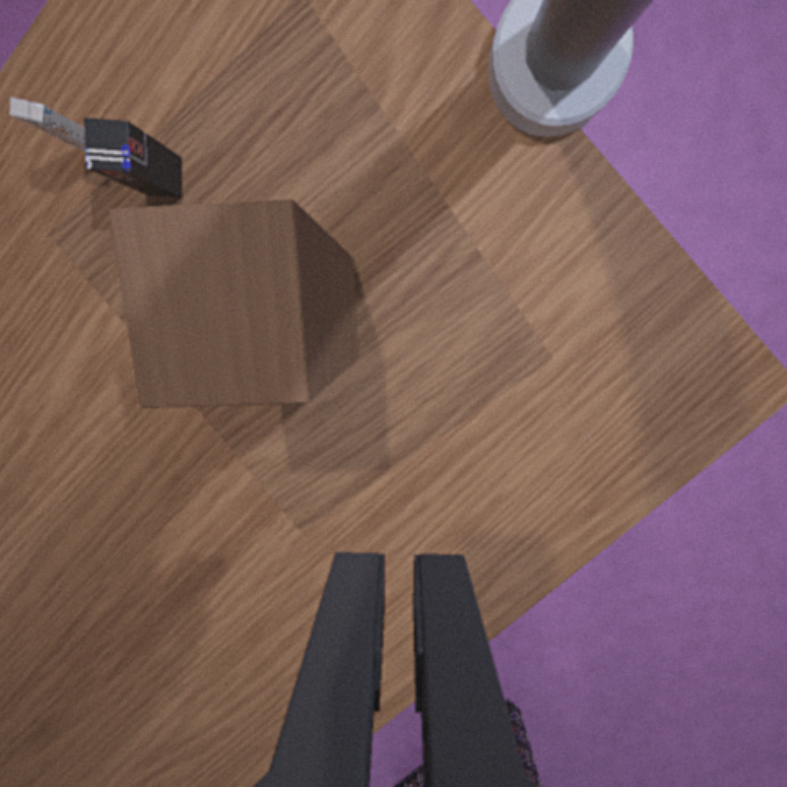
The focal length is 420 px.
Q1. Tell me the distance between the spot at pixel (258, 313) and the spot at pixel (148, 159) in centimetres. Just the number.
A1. 20

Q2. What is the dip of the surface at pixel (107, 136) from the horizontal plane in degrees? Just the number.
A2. 0

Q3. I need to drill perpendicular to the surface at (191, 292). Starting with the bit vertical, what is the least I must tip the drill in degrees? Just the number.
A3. 0

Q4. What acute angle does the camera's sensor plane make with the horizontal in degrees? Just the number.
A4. 11

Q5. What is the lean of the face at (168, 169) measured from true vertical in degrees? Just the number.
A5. 0

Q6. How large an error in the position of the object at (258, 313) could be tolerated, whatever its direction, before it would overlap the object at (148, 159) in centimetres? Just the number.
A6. 7

